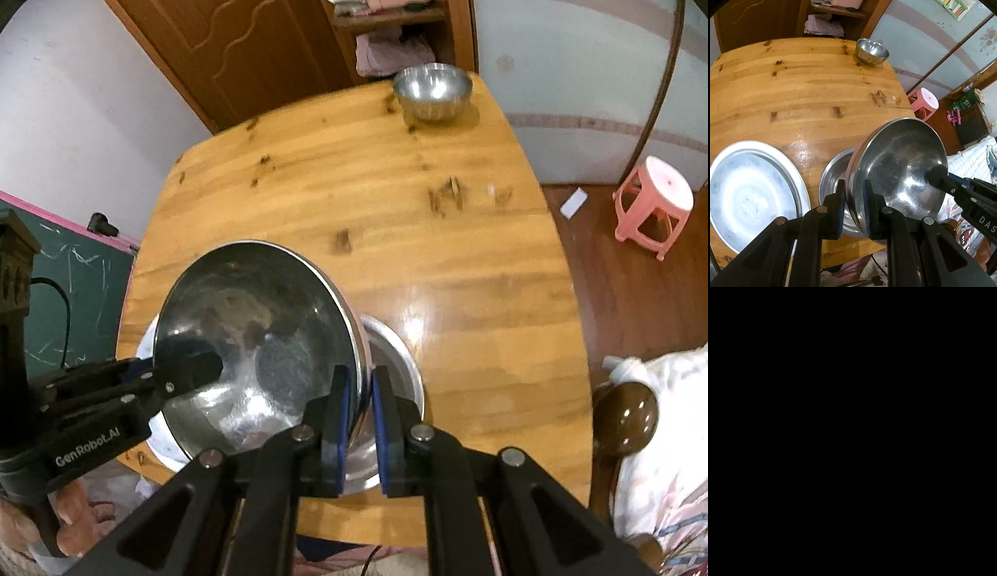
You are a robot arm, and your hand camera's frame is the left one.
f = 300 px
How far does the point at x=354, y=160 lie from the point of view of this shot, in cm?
About 37.8 cm
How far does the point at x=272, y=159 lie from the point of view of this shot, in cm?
About 43.4 cm
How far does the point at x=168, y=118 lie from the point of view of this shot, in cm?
About 108.9 cm
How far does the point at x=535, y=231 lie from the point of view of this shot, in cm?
About 27.0 cm
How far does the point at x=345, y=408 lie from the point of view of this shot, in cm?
About 8.9 cm
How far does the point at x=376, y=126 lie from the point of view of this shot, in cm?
About 39.7 cm
